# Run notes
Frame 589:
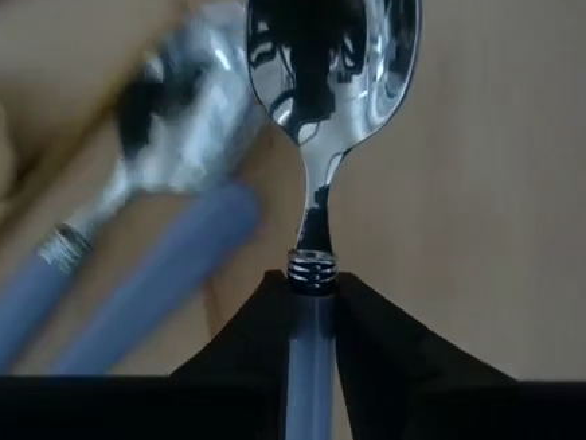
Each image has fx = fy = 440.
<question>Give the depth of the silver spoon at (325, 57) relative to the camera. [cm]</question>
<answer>8.7 centimetres</answer>
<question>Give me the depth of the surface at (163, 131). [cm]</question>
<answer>11.0 centimetres</answer>
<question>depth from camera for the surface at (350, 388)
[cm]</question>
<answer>8.7 centimetres</answer>
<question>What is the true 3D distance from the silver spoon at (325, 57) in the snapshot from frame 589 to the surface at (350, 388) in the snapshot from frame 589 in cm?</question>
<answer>6.6 centimetres</answer>
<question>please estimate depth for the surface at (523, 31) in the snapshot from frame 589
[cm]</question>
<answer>12.2 centimetres</answer>
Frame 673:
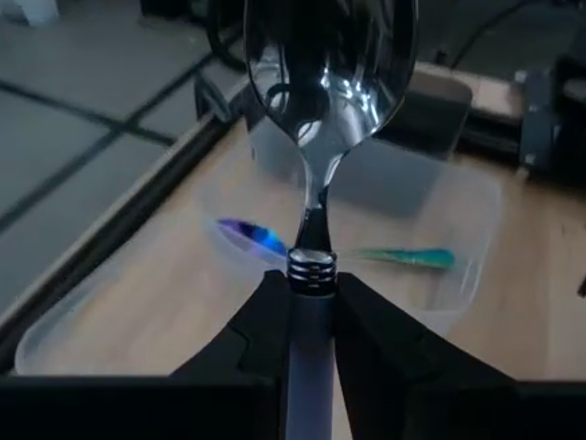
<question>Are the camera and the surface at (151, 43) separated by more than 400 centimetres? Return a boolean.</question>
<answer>false</answer>
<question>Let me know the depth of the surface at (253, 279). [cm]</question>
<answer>34.9 centimetres</answer>
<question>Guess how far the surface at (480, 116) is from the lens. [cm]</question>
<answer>50.1 centimetres</answer>
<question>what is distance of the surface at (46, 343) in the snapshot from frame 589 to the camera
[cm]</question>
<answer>13.0 centimetres</answer>
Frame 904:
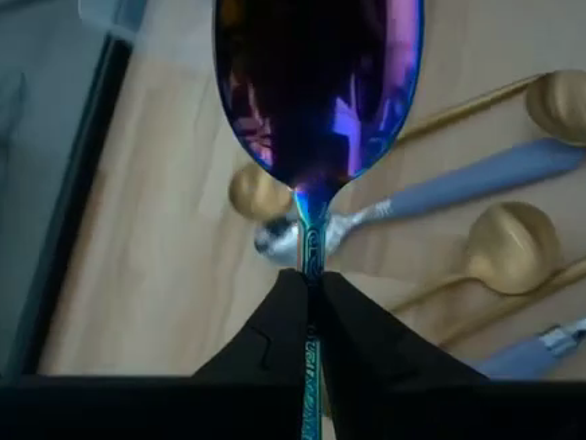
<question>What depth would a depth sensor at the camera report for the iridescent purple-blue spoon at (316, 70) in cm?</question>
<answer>9.3 centimetres</answer>
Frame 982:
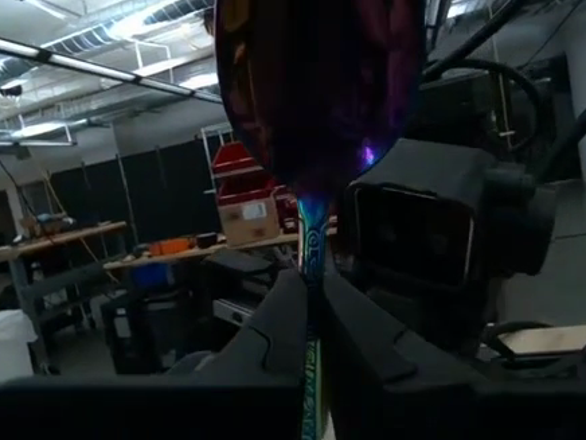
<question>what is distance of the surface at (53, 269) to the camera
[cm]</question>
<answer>351.0 centimetres</answer>
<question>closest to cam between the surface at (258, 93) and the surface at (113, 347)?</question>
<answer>the surface at (258, 93)</answer>
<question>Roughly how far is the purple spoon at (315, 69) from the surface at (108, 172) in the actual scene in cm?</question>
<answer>510.3 centimetres</answer>
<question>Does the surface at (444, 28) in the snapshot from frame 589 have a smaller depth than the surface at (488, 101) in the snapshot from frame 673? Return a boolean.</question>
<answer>true</answer>
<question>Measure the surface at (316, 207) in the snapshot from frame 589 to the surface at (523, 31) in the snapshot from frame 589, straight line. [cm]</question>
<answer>8.2 centimetres</answer>
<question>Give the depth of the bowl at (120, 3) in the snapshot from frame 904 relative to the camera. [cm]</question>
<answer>32.5 centimetres</answer>
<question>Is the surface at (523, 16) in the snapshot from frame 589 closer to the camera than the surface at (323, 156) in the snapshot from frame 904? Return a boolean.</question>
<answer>false</answer>
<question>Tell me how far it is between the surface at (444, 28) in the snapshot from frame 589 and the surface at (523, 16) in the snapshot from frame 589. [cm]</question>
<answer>2.2 centimetres</answer>
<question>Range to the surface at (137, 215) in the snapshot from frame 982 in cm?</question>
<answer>461.1 centimetres</answer>
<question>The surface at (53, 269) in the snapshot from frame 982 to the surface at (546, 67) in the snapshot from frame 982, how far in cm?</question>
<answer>537.6 centimetres</answer>
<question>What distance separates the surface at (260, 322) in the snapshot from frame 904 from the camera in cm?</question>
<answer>7.6 centimetres</answer>
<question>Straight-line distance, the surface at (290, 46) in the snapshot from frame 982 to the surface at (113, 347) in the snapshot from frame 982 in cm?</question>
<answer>313.0 centimetres</answer>
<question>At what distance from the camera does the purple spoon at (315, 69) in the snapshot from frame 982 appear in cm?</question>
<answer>8.6 centimetres</answer>
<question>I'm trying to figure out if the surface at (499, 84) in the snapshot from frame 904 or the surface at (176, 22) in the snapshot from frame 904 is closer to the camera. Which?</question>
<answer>the surface at (499, 84) in the snapshot from frame 904</answer>
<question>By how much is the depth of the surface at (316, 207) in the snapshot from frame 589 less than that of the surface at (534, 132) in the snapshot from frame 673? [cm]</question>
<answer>38.1 centimetres</answer>
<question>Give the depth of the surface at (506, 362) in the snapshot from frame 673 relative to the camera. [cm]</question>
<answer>31.5 centimetres</answer>
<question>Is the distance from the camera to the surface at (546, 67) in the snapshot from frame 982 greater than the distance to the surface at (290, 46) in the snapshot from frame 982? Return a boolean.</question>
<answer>true</answer>
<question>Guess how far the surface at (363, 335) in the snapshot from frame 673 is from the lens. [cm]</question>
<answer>7.8 centimetres</answer>
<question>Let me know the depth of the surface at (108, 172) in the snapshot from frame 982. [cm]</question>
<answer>473.4 centimetres</answer>
